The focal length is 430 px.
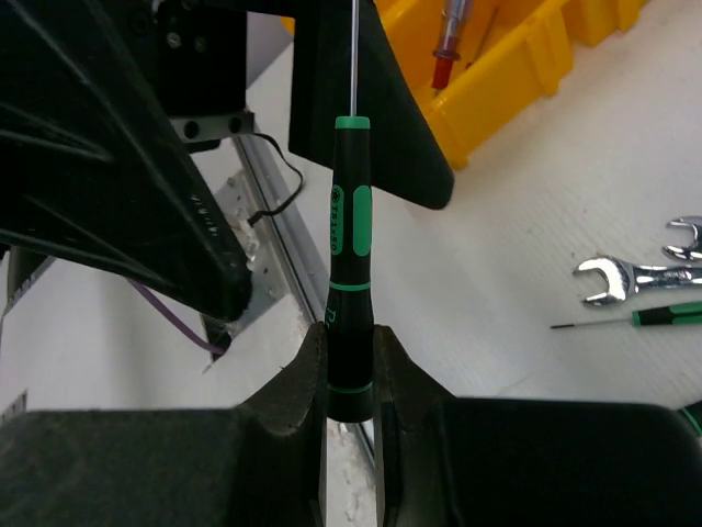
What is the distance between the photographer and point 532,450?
0.106 ft

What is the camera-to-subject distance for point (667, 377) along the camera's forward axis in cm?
24.9

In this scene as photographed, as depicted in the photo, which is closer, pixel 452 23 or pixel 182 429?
pixel 182 429

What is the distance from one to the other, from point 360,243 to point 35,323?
0.84 m

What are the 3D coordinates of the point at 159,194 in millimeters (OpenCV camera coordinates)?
(-35, -13, 76)

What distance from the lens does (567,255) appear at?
30.1cm

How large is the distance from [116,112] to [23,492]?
0.07 meters

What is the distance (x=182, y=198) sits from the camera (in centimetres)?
7.6

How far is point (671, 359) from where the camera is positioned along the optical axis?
0.25 meters

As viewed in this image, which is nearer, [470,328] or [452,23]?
[470,328]

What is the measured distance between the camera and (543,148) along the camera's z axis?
1.104 feet

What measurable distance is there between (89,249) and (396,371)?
0.07 m

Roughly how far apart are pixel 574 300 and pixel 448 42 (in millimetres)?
225

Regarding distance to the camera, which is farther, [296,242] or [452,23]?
[296,242]

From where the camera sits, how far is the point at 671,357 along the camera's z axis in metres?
0.25

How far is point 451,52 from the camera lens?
350 mm

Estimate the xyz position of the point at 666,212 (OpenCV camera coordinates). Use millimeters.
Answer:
(200, -35, 276)

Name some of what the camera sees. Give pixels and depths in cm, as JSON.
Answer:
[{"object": "small green screwdriver", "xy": [658, 314], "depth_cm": 25.4}, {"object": "red screwdriver", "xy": [448, 44], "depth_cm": 34.9}, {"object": "tray", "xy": [516, 56], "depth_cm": 30.1}]
